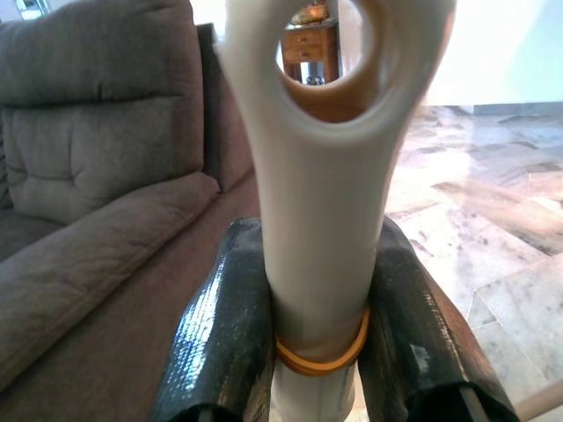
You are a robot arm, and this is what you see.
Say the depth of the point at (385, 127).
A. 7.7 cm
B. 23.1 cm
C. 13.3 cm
A.
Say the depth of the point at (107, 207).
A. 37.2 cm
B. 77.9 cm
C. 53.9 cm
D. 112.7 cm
B.
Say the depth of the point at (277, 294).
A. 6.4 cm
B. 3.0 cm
A.
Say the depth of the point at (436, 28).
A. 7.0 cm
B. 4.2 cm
A.
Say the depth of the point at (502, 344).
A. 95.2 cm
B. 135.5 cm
A.
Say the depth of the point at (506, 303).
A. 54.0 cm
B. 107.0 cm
B.
